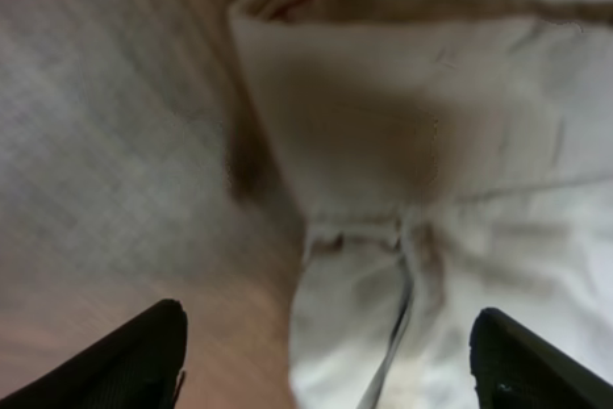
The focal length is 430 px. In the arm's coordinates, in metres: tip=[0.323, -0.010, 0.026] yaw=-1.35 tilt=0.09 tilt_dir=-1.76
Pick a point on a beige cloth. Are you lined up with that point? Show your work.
Beige cloth: pixel (507, 150)
Where the gripper would land: (318, 221)
Gap right in the picture ≈ 0.055 m
Gap up in the picture ≈ 0.022 m
Picture right, in the arm's axes = (cos(yaw), sin(yaw)) = (cos(-1.35), sin(-1.35)) = (0.219, -0.976)
Picture up, in the arm's axes = (-sin(yaw), cos(yaw)) = (0.976, 0.219)
Move = gap right × picture right + gap up × picture up = 0.055 × (0.219, -0.976) + 0.022 × (0.976, 0.219) = (0.034, -0.049) m
New position = tip + move = (0.323, -0.010) + (0.034, -0.049) = (0.357, -0.059) m
Length of the move = √(0.034² + (-0.049)²) = 0.060 m
Lined up (within 0.02 m)? 0.060 ≥ 0.02, so no
